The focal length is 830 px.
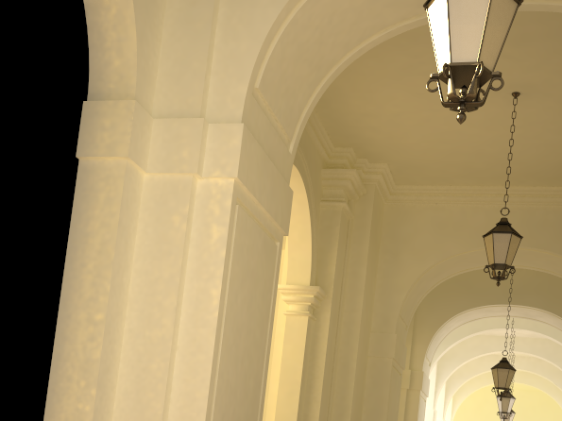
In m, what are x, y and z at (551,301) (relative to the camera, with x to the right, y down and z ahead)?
(5.90, 1.96, 18.15)

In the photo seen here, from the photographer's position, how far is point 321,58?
769 cm

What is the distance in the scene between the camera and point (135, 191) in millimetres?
6432

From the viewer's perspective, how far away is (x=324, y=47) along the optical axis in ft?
25.0

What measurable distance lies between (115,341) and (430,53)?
614 centimetres

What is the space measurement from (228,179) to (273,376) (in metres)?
6.93

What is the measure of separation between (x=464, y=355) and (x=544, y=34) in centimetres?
1864

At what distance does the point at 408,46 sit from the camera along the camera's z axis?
1056cm

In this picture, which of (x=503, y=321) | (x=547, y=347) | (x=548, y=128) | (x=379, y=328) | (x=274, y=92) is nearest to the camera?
(x=274, y=92)

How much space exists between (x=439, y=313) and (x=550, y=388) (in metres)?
17.0

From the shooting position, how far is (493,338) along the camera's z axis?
88.8ft

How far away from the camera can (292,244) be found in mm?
12817

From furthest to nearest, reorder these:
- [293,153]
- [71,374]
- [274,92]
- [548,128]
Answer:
1. [548,128]
2. [293,153]
3. [274,92]
4. [71,374]

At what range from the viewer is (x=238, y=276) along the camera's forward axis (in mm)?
6574

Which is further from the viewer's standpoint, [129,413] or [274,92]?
[274,92]

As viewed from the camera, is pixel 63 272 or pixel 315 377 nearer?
pixel 63 272

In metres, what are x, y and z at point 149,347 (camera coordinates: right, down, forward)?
(-0.98, 1.01, 6.11)

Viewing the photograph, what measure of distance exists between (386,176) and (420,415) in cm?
686

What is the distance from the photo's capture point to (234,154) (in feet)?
21.3

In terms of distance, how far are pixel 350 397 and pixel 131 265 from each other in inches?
300

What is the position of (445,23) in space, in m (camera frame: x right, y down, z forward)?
(0.83, -0.92, 4.51)

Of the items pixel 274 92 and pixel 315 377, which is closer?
pixel 274 92

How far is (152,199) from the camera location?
6.49 metres
